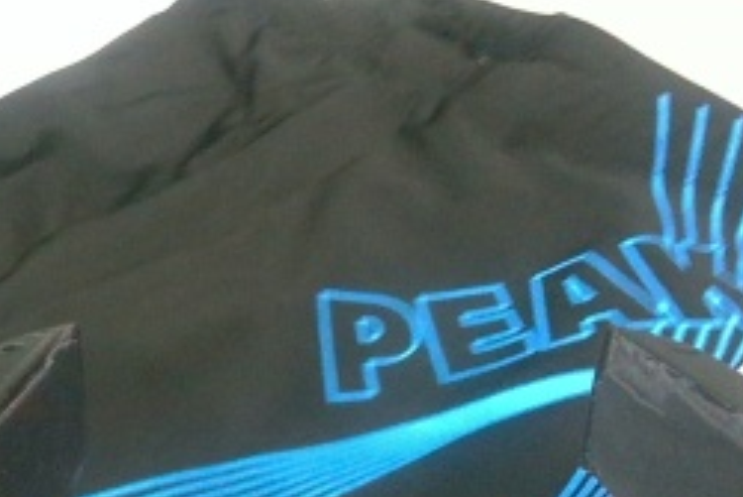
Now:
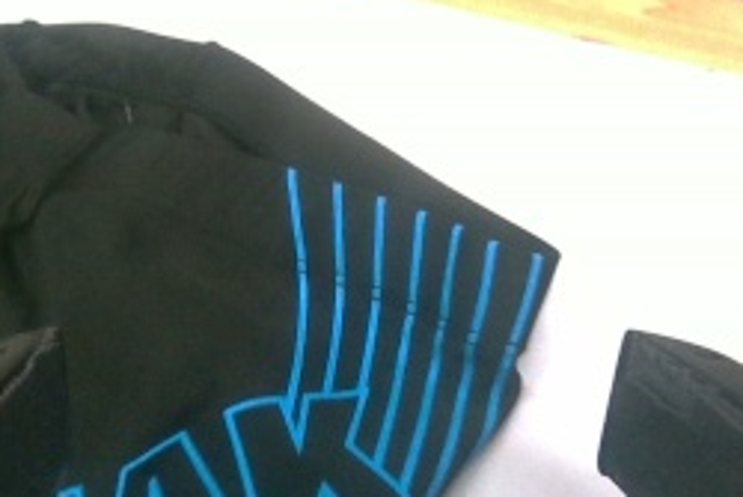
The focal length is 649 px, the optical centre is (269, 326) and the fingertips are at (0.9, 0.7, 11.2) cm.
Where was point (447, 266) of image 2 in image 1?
out of view
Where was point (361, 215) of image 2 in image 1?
[719, 131]
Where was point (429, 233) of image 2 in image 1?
out of view
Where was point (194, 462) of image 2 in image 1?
[600, 271]
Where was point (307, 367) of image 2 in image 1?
[676, 227]
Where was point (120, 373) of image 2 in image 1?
[517, 220]
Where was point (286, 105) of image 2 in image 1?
[631, 62]
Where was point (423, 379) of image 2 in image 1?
out of view
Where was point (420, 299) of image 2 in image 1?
out of view
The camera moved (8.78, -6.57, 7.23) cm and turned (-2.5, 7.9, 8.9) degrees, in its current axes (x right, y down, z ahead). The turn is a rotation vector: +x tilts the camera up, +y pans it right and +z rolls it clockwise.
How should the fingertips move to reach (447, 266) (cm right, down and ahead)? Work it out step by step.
Match in image 1: out of view, so can't triangulate
Estimated depth: about 16.9 cm
Right of the camera = (x - centre x) * depth / focal length = (447 - 269) * 16.9 / 649 = 4.6 cm
Down from the camera = (y - centre y) * depth / focal length = (266 - 326) * 16.9 / 649 = -1.6 cm
From the fingertips = (right, down, depth) - fingertips = (4.6, -1.6, 16.9) - (0.9, 0.7, 11.2) = (3.7, -2.3, 5.7) cm
Is that point where the fingertips would close? no
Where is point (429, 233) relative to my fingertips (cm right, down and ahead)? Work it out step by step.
Match in image 1: out of view, so can't triangulate
Estimated depth: about 17.4 cm
Right of the camera = (x - centre x) * depth / focal length = (429 - 269) * 17.4 / 649 = 4.3 cm
Down from the camera = (y - centre y) * depth / focal length = (233 - 326) * 17.4 / 649 = -2.5 cm
From the fingertips = (right, down, depth) - fingertips = (4.3, -2.5, 17.4) - (0.9, 0.7, 11.2) = (3.4, -3.2, 6.2) cm
Is that point where the fingertips would close? no
